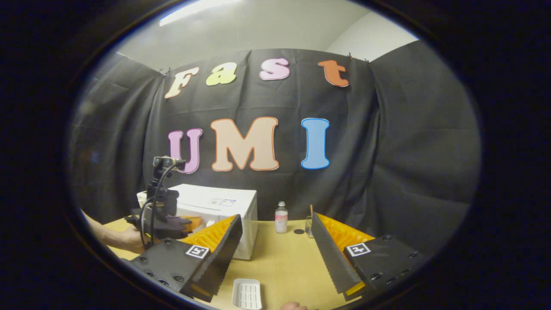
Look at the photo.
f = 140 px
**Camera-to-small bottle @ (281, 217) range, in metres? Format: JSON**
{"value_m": 0.598}

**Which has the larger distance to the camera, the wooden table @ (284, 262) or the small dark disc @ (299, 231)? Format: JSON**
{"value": "small dark disc"}

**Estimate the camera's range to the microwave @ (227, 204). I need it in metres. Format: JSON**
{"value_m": 0.426}

